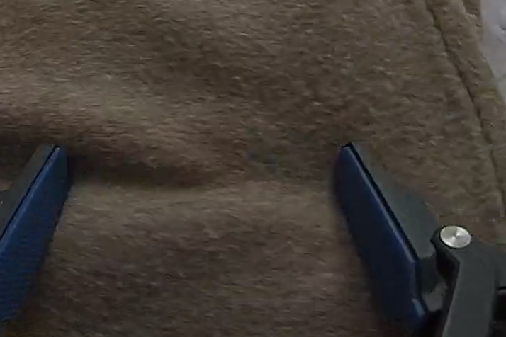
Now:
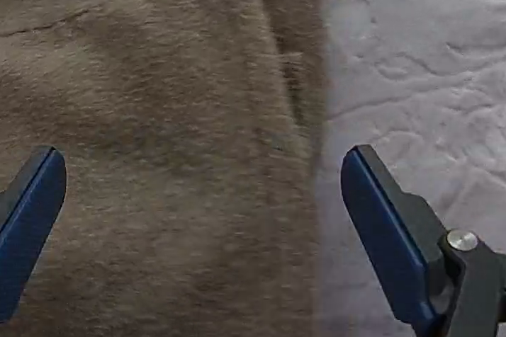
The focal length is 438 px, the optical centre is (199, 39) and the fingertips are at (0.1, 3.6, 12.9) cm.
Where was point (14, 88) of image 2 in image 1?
[135, 6]
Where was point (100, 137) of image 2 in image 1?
[263, 70]
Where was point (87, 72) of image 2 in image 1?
out of view
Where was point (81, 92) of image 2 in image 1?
[232, 16]
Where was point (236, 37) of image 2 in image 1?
out of view
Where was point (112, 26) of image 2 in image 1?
out of view
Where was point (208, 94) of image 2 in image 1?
[392, 35]
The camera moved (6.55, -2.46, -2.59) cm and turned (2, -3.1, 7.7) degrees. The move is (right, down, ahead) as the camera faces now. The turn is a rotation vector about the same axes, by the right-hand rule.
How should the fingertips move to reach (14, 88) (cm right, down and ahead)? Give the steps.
Same point in image 1: (135, 6)
Lens distortion: too large to triangulate
Depth by eye ≈ 18.1 cm
Right of the camera ≈ -8.2 cm
Down from the camera ≈ 2.2 cm
From the fingertips = (right, down, depth) − fingertips = (-8.2, 2.2, 18.1) − (0.1, 3.6, 12.9) = (-8.3, -1.4, 5.2) cm
Between the fingers? no
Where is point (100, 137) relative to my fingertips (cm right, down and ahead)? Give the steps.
Same point in image 1: (263, 70)
Lens distortion: small
Without the rotation = (263, 70) rotated by (-2, 3.1, -7.7) degrees = (292, 75)
Disparity in x = 292 − 100 = 192 px
Pixels from centre = 292 − 199 = 93 px
Depth = (focal length × move right − pixels from centre × move ahead) ÷ disparity = (438 × 6.55 − 93 × (-2.59)) ÷ 192 = (2868.9 − (-240.87)) ÷ 192 = 3109.77 ÷ 192 = 16.2 cm
Right of the camera ≈ -3.8 cm
Down from the camera ≈ 3.8 cm
From the fingertips = (right, down, depth) − fingertips = (-3.8, 3.8, 16.2) − (0.1, 3.6, 12.9) = (-3.9, 0.2, 3.3) cm
Between the fingers? no
